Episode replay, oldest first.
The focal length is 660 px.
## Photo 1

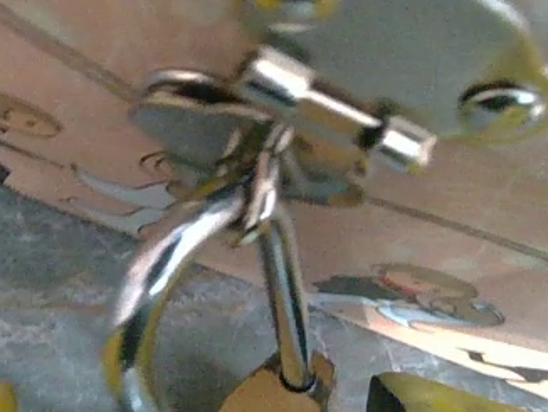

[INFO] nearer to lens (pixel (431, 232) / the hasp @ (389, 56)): the hasp @ (389, 56)
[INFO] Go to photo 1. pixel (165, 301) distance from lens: 5.4cm
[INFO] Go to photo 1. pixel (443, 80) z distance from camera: 4.3cm
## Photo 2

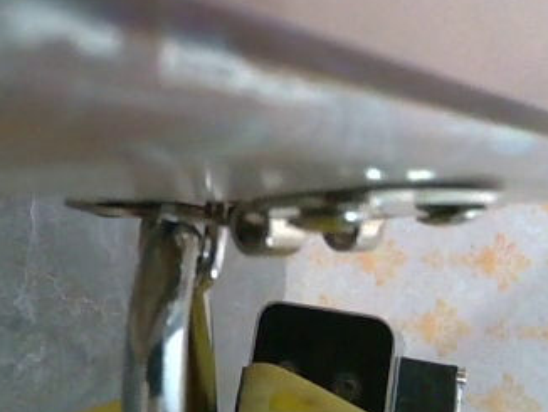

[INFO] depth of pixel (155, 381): 6.2cm
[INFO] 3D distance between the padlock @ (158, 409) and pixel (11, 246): 16.2cm
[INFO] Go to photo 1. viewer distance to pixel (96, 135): 6.8cm
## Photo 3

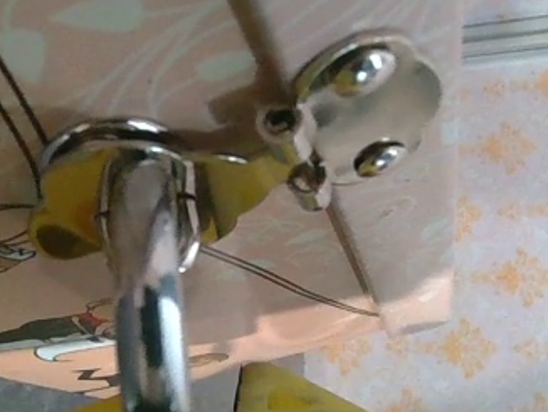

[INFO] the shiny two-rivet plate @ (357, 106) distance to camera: 6.6cm
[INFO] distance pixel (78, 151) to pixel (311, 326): 7.1cm
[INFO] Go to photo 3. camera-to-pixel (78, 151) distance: 6.2cm
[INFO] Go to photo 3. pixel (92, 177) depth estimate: 6.3cm
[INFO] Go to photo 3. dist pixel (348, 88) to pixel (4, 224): 4.3cm
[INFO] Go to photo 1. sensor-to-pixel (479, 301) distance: 9.3cm
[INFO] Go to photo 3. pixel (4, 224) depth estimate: 7.6cm
